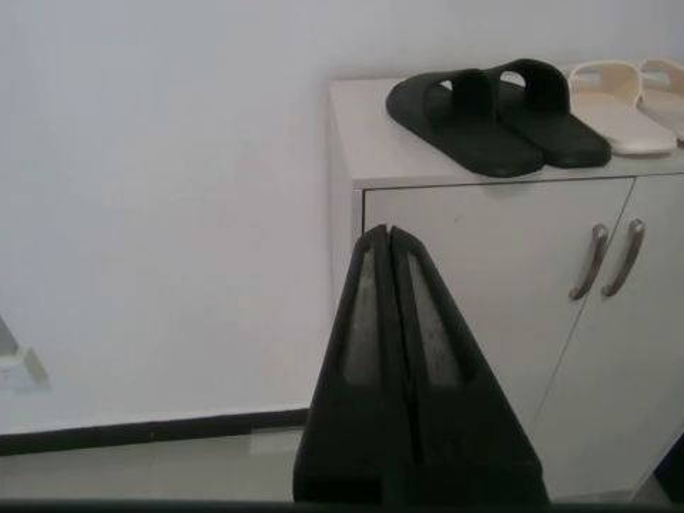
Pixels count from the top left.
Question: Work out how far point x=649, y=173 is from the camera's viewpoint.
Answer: Approximately 442 millimeters.

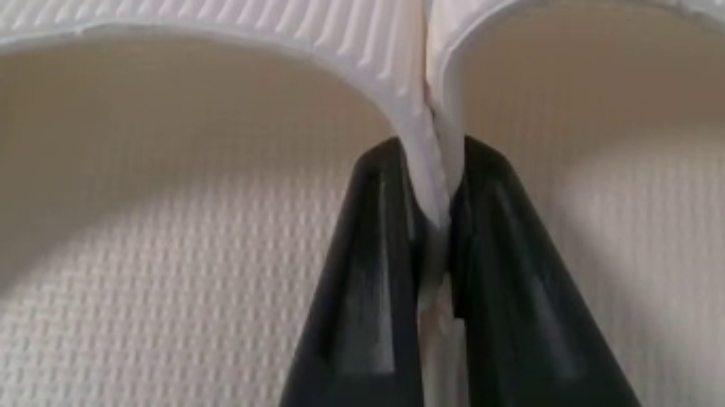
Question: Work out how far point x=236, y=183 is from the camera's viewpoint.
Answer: Approximately 143 millimeters.

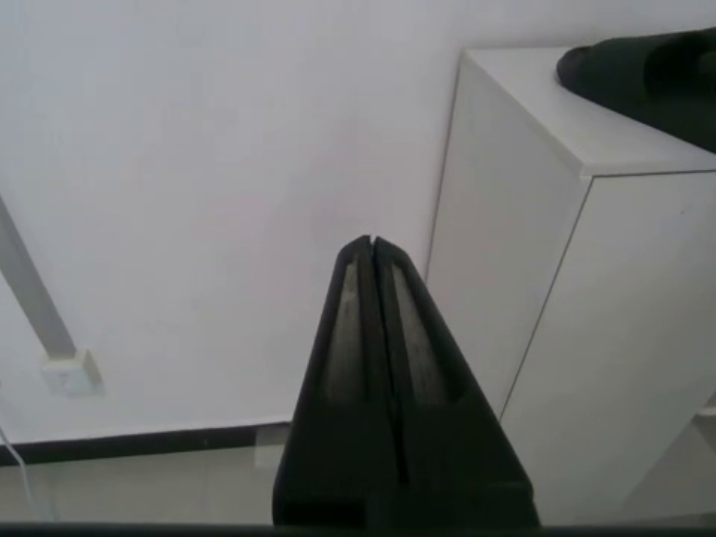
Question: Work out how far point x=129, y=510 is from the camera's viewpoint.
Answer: Approximately 888 millimeters.

